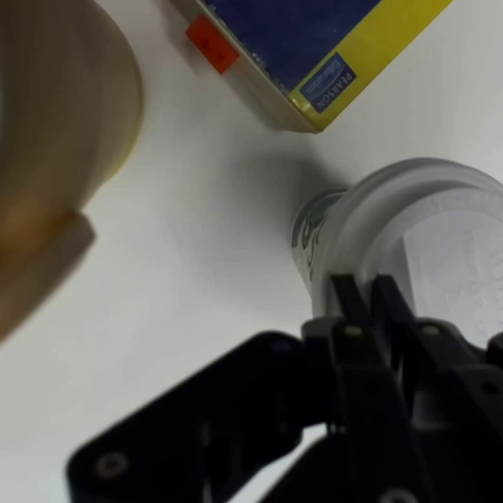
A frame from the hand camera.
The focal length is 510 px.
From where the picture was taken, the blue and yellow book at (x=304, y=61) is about 23.5 cm away.
